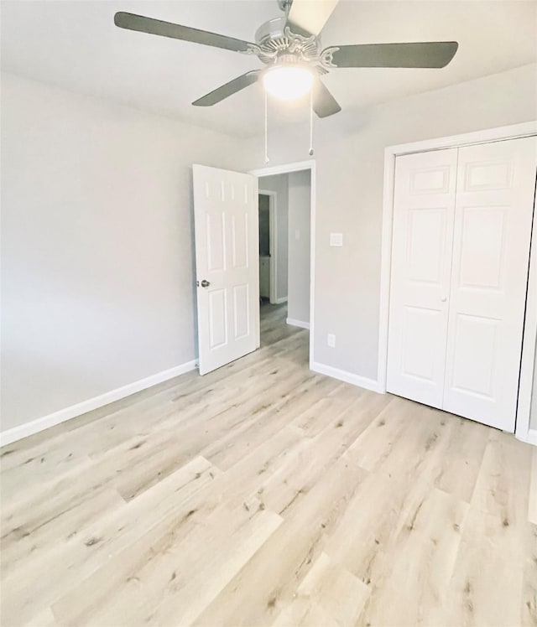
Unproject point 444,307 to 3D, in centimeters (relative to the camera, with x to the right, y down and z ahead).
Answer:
(131, -5, 260)

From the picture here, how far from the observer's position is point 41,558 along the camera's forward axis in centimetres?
154

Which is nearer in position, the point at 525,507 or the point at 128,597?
the point at 128,597

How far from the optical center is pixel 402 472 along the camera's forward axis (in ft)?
6.76

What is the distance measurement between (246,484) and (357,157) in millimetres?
2559

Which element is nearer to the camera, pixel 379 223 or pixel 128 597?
pixel 128 597

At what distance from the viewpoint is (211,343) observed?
11.4 ft

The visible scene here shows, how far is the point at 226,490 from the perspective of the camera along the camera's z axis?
1.93 m

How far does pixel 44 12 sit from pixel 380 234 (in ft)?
7.85

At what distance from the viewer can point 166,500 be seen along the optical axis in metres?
1.87

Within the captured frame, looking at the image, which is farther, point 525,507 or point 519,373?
point 519,373

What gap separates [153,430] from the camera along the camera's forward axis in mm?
2512

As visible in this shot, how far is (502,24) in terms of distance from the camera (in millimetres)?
1679

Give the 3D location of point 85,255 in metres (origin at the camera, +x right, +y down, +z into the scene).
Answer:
(-1.37, -0.44, 2.61)

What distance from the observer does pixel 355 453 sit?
7.32 feet

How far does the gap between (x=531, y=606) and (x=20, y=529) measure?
7.33 feet

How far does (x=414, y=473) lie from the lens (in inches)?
80.8

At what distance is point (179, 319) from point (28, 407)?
1384mm

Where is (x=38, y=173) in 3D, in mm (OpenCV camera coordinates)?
(-1524, -930, 2314)

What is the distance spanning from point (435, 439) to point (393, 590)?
1192 millimetres

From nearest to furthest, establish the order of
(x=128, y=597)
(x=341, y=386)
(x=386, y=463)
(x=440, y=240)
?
(x=128, y=597)
(x=386, y=463)
(x=440, y=240)
(x=341, y=386)

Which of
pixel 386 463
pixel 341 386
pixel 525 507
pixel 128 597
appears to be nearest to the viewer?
pixel 128 597

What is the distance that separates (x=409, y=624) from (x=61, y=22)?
2935mm
